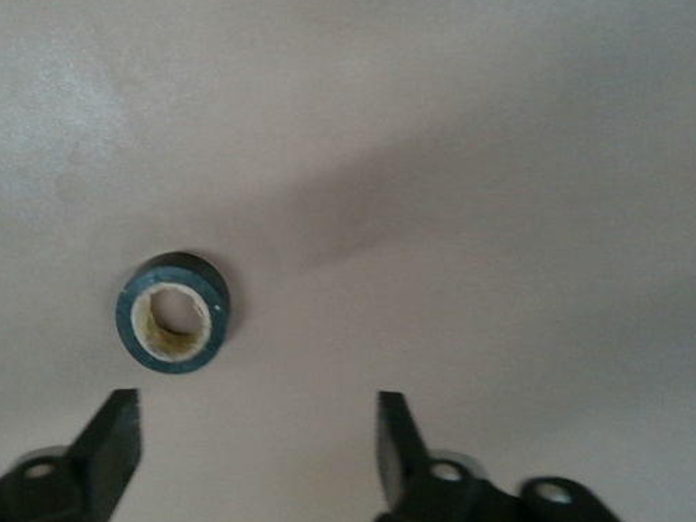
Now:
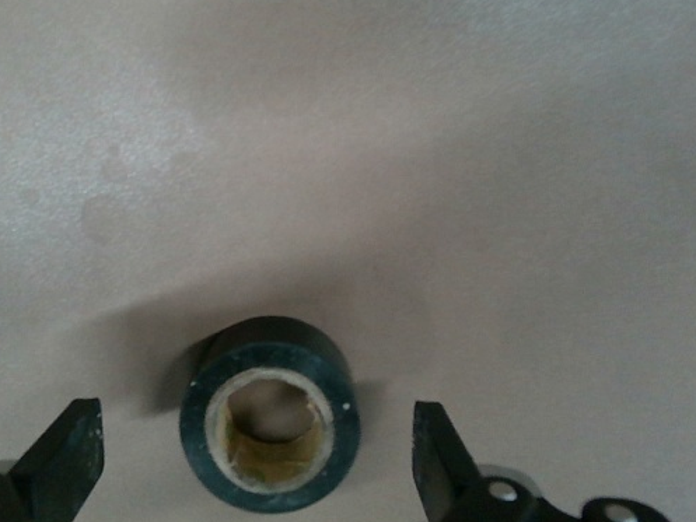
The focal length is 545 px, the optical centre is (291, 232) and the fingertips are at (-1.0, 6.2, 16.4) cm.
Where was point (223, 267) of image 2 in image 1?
[147, 220]
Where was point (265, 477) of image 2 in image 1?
[169, 351]
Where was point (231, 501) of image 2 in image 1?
[147, 365]
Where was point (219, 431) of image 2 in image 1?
[140, 321]
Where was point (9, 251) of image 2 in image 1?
[9, 206]
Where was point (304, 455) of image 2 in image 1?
[193, 337]
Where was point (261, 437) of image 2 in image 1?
[167, 324]
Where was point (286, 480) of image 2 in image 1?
[182, 353]
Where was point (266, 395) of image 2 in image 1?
[169, 297]
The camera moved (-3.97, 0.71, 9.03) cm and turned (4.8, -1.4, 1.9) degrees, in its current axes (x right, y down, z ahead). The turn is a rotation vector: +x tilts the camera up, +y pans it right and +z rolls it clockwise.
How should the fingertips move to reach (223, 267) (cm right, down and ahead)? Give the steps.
Same point in image 1: (147, 220)
Lens distortion: small
Corrected for the turn = (147, 220) rotated by (-4.8, 1.4, -1.9) degrees = (161, 270)
Parallax in x = 161 - 223 = -62 px
Pixels from centre = 161 - 291 = -130 px
Depth = (focal length * move right - pixels from centre * move ahead) / parallax = (545 * (-3.97) - (-130) * 9.03) / (-62) = (-2163.65 - (-1173.9)) / (-62) = -989.75 / (-62) = 16.0 cm
Right of the camera = (x - centre x) * depth / focal length = (223 - 291) * 16.0 / 545 = -2.0 cm
Down from the camera = (y - centre y) * depth / focal length = (267 - 232) * 16.0 / 545 = 1.0 cm
From the fingertips = (right, down, depth) - fingertips = (-2.0, 1.0, 16.0) - (-1.0, 6.2, 16.4) = (-1.0, -5.2, -0.4) cm
Would closing now pinch that exact spot? no
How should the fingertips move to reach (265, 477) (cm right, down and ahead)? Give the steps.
Same point in image 1: (169, 351)
Lens distortion: small
Corrected for the turn = (169, 351) rotated by (-4.8, 1.4, -1.9) degrees = (185, 403)
Parallax in x = 185 - 265 = -80 px
Pixels from centre = 185 - 291 = -106 px
Depth = (focal length * move right - pixels from centre * move ahead) / parallax = (545 * (-3.97) - (-106) * 9.03) / (-80) = (-2163.65 - (-957.18)) / (-80) = -1206.47 / (-80) = 15.1 cm
Right of the camera = (x - centre x) * depth / focal length = (265 - 291) * 15.1 / 545 = -0.7 cm
Down from the camera = (y - centre y) * depth / focal length = (477 - 232) * 15.1 / 545 = 6.8 cm
From the fingertips = (right, down, depth) - fingertips = (-0.7, 6.8, 15.1) - (-1.0, 6.2, 16.4) = (0.3, 0.6, -1.3) cm
Would closing now pinch that exact spot? yes
